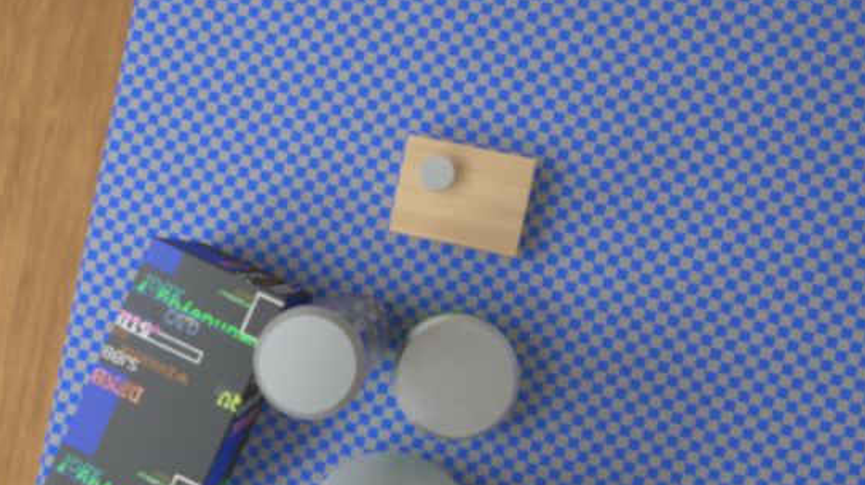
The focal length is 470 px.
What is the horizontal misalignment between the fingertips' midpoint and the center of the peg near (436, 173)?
133 mm

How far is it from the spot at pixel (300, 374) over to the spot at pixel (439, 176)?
166 mm

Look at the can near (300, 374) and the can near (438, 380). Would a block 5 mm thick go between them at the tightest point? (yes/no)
yes

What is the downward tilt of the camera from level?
87°

